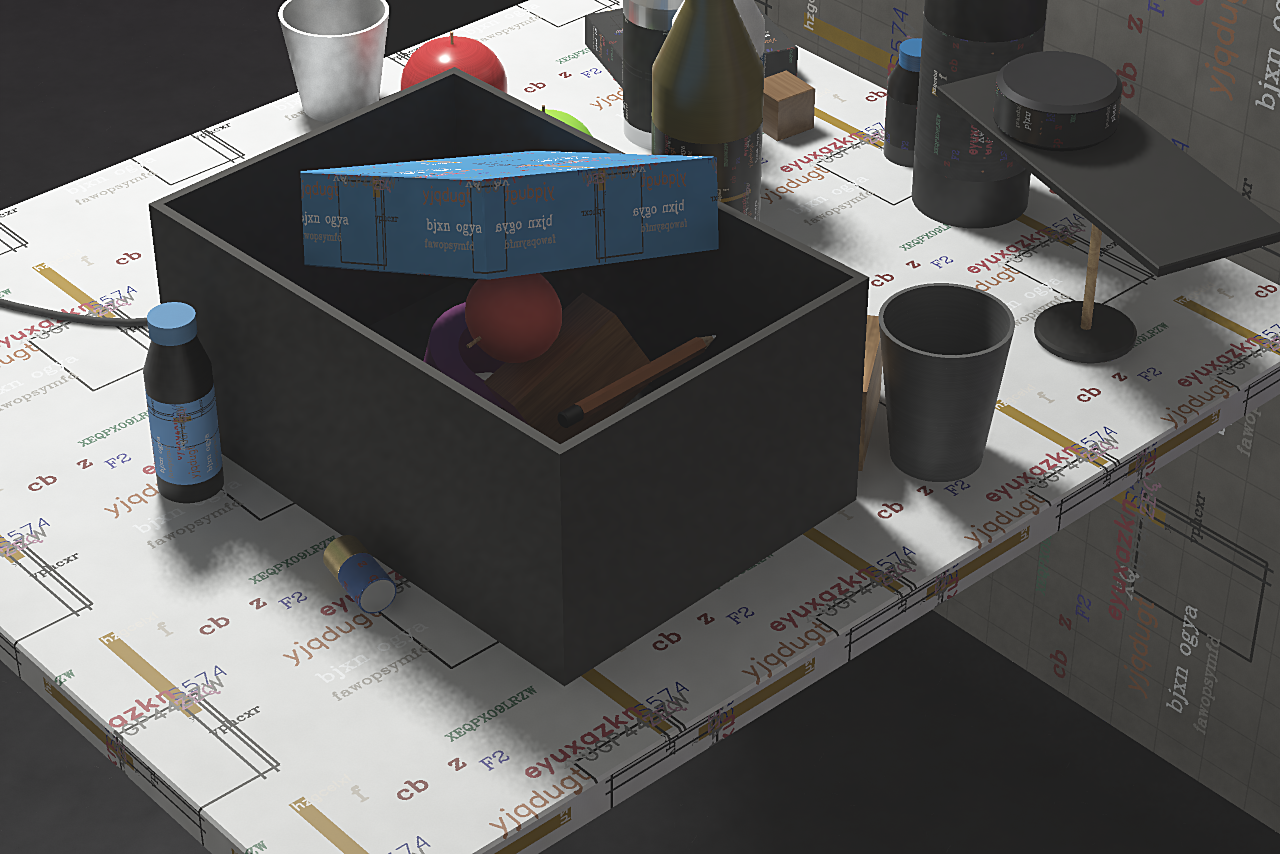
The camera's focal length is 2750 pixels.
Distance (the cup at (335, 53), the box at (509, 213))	0.57 m
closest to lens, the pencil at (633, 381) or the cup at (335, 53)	the pencil
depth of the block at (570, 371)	1.68 m
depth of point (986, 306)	1.78 m
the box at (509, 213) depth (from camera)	1.61 m
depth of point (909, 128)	2.10 m
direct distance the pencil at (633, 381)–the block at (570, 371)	0.04 m
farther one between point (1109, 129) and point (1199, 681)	point (1199, 681)
